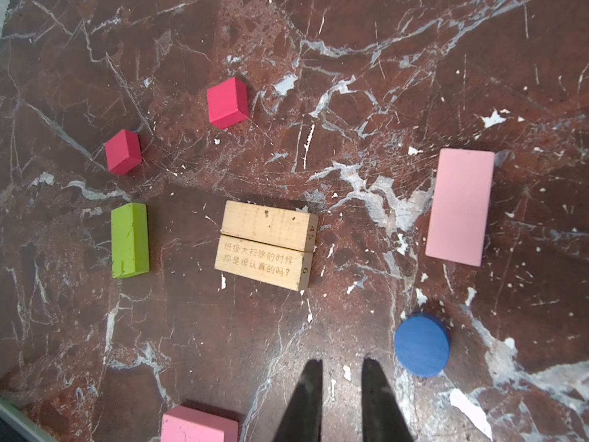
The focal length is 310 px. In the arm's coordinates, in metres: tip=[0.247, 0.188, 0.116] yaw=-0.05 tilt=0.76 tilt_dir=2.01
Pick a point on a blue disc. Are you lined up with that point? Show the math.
Blue disc: at (423, 344)
Where the gripper would land if it went straight down: (405, 316)
Gap right in the image ≈ 0.014 m
Gap up in the image ≈ -0.011 m
Image right, in the arm's axes = (cos(yaw), sin(yaw)) = (cos(-0.05), sin(-0.05)) = (0.999, -0.050)
Image up, in the arm's axes = (-sin(yaw), cos(yaw)) = (0.050, 0.999)
Move = gap right × image right + gap up × image up = 0.014 × (0.999, -0.050) + (-0.011) × (0.050, 0.999) = (0.013, -0.012) m
New position = tip + move = (0.247, 0.188) + (0.013, -0.012) = (0.260, 0.176) m
Distance to move = √(0.013² + (-0.012)²) = 0.018 m
Lined up (within 0.02 m)? 0.018 < 0.02, so yes
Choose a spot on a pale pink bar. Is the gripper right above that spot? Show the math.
Pale pink bar: at (460, 206)
Where the gripper would land if it went straight down: (405, 316)
Gap right in the image ≈ 0.037 m
Gap up in the image ≈ 0.060 m
Image right, in the arm's axes = (cos(yaw), sin(yaw)) = (cos(-0.05), sin(-0.05)) = (0.999, -0.050)
Image up, in the arm's axes = (-sin(yaw), cos(yaw)) = (0.050, 0.999)
Move = gap right × image right + gap up × image up = 0.037 × (0.999, -0.050) + 0.060 × (0.050, 0.999) = (0.040, 0.058) m
New position = tip + move = (0.247, 0.188) + (0.040, 0.058) = (0.287, 0.246) m
Distance to move = √(0.040² + 0.058²) = 0.070 m
Lined up (within 0.02 m)? 0.070 ≥ 0.02, so no
